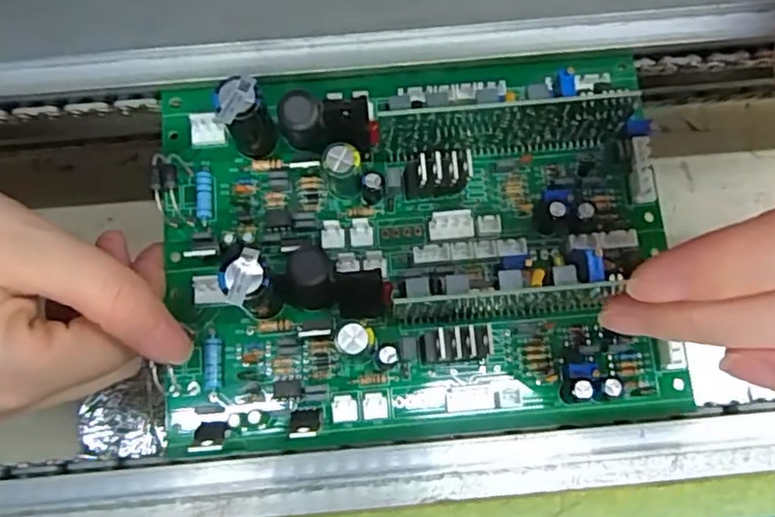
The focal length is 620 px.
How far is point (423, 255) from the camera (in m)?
0.19
